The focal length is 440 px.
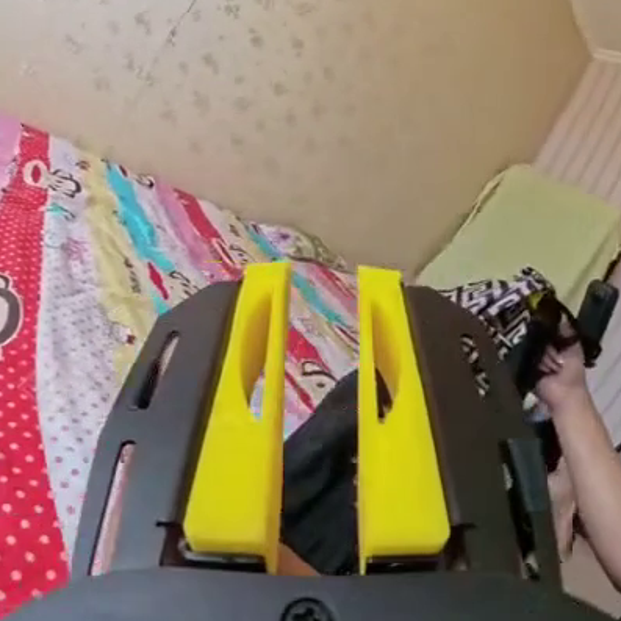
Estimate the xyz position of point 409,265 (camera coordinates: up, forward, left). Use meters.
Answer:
(0.256, 2.464, -0.562)

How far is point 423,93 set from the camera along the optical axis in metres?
1.92

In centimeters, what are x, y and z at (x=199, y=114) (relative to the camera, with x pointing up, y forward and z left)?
(72.5, 152.4, 42.1)

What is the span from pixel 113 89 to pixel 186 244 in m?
0.66

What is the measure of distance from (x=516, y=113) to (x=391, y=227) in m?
1.08

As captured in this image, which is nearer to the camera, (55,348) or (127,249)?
(55,348)

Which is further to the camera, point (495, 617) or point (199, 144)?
point (199, 144)

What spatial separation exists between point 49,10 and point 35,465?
1447 mm

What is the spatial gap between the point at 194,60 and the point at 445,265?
1.82 m

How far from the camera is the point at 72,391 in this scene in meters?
0.48

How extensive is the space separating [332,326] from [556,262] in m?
1.61

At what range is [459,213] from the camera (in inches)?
98.87

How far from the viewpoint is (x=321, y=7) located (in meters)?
1.49

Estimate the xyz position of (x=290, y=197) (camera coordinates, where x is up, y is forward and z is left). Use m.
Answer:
(0.493, 1.896, 0.090)

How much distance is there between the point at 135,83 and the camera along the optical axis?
135.3 centimetres

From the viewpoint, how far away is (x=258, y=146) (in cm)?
170.3

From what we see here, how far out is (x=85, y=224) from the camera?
90.6 centimetres

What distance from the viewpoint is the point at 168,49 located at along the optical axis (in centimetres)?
133.8

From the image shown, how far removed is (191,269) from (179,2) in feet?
3.23

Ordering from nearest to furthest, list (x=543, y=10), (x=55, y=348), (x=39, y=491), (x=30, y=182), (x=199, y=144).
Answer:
(x=39, y=491) < (x=55, y=348) < (x=30, y=182) < (x=199, y=144) < (x=543, y=10)

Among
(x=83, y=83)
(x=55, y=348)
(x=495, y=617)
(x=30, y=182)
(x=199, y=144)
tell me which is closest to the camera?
(x=495, y=617)

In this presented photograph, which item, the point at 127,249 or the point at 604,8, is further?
the point at 604,8

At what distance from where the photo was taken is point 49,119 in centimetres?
127.4
